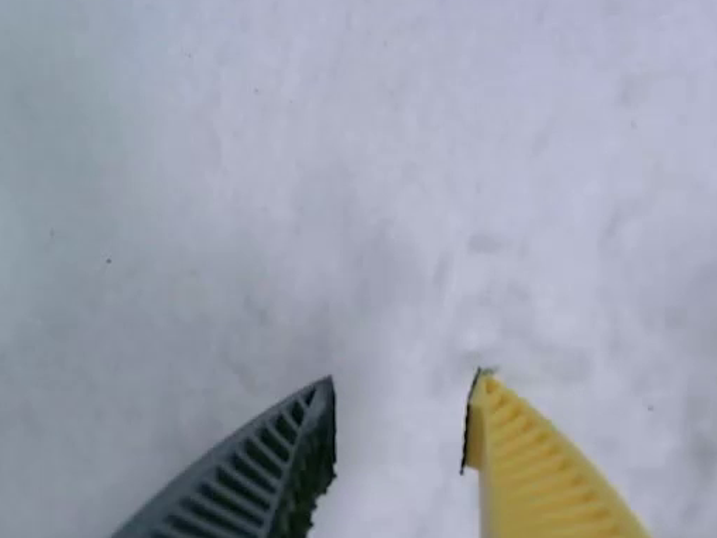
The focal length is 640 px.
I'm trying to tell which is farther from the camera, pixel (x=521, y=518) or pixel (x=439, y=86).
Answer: Probably pixel (x=439, y=86).
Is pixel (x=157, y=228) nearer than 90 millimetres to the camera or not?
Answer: No
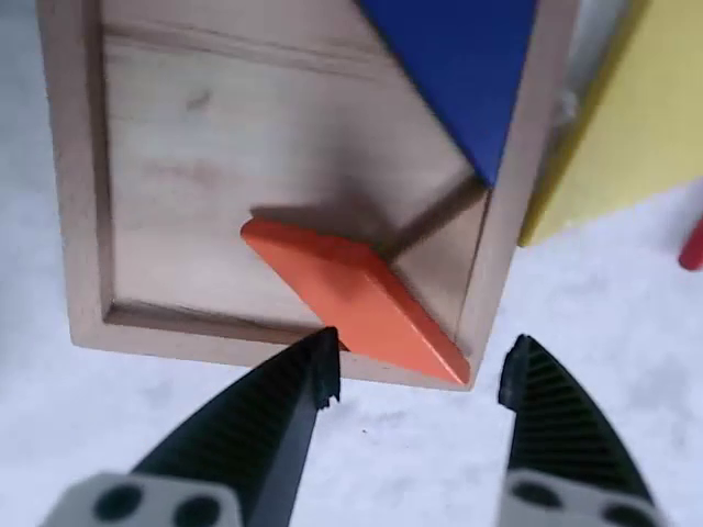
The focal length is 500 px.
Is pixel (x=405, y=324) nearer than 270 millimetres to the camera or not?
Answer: Yes
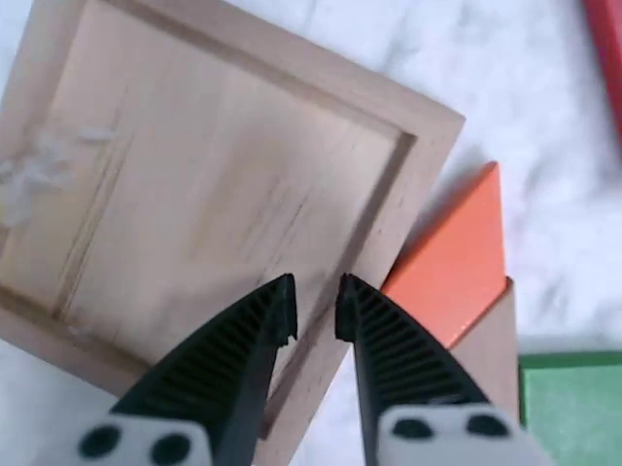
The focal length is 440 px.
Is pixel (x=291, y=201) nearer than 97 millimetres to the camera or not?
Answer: No
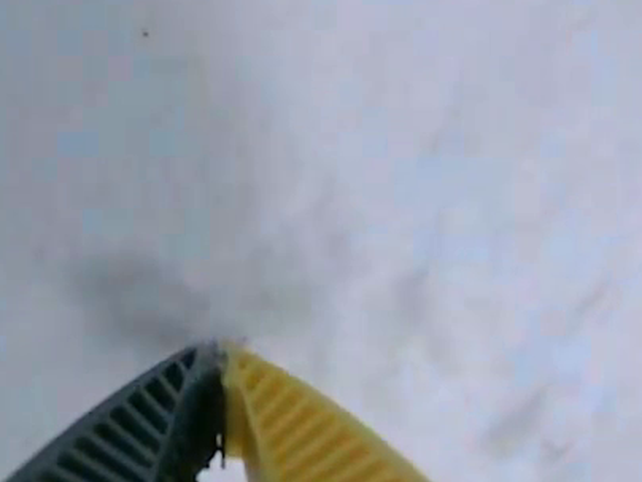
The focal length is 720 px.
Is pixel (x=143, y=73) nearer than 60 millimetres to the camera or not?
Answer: No
